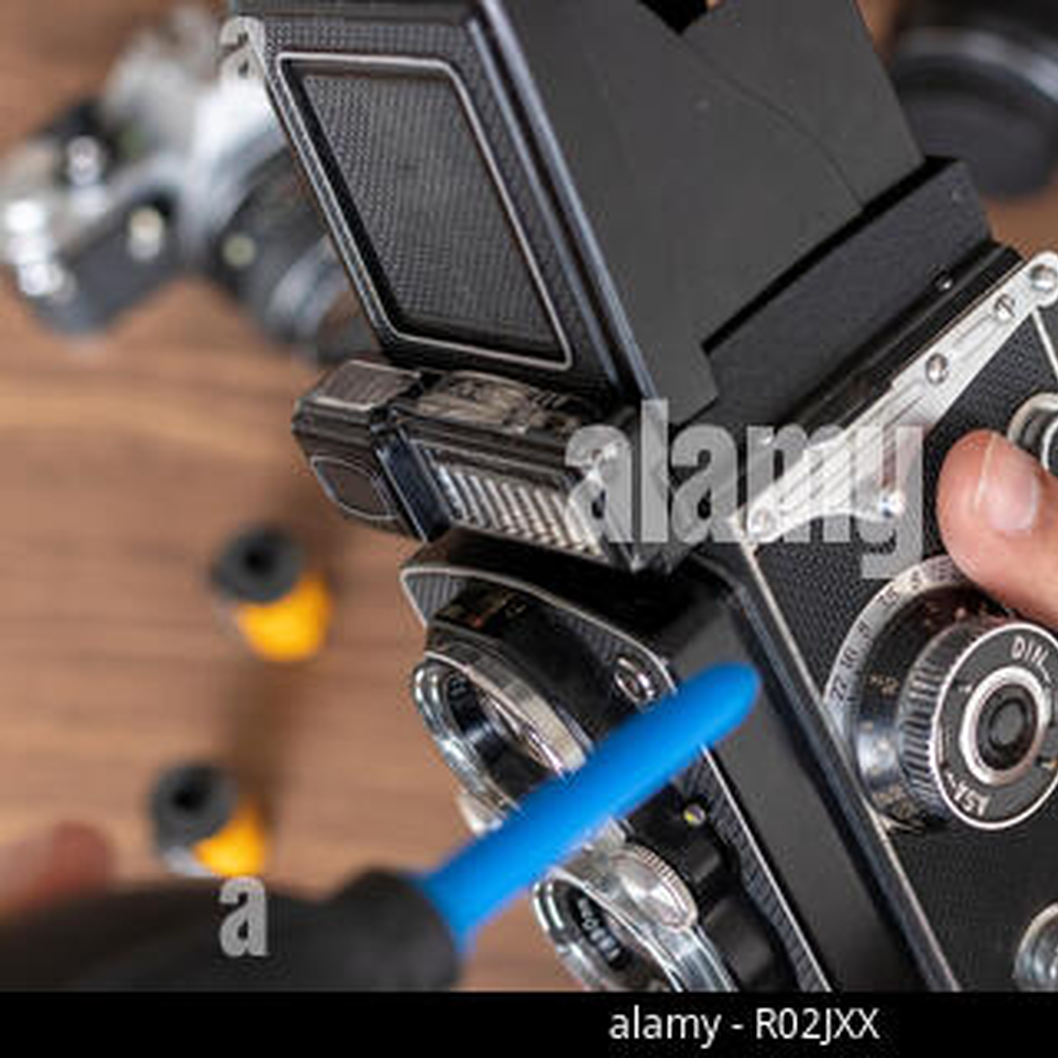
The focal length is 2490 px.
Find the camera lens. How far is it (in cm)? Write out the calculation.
Position in the image: (490, 725)
Edge pixels: (424, 659), (547, 778)
Apparent span = √((547 - 424)² + (778 - 659)²) = 171 px
Physical span ≈ 3.3 cm
Depth = focal length × physical span / apparent span = 2490 × 3.3 / 171 = 48.1 cm
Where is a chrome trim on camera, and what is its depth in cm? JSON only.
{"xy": [910, 411], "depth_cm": 45.8}
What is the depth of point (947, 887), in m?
0.478
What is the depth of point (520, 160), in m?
0.417
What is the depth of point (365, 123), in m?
0.438
